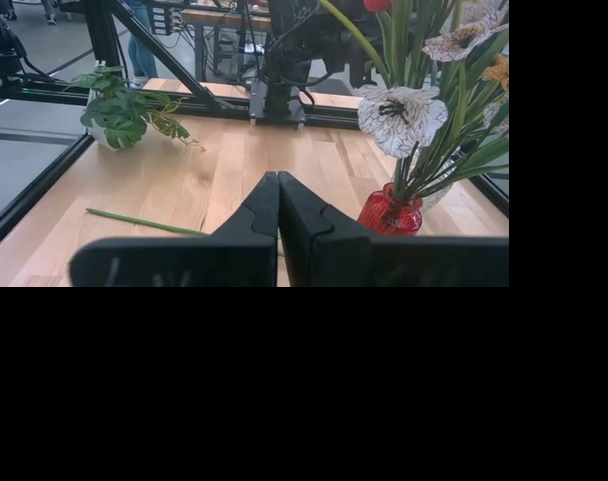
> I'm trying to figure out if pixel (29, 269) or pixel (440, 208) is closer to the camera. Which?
pixel (29, 269)
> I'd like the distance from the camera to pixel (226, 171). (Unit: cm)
roughly 44.1 centimetres
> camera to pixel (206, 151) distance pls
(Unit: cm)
roughly 48.3 centimetres
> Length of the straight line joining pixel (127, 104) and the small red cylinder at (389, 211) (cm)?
roughly 38.2 centimetres
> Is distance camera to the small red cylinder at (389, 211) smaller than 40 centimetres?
yes
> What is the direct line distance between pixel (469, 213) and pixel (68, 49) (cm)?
roughly 385.9 centimetres
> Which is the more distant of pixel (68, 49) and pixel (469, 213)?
pixel (68, 49)
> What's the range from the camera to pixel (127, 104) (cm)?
roughly 40.1 centimetres
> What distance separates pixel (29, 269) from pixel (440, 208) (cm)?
roughly 56.5 centimetres
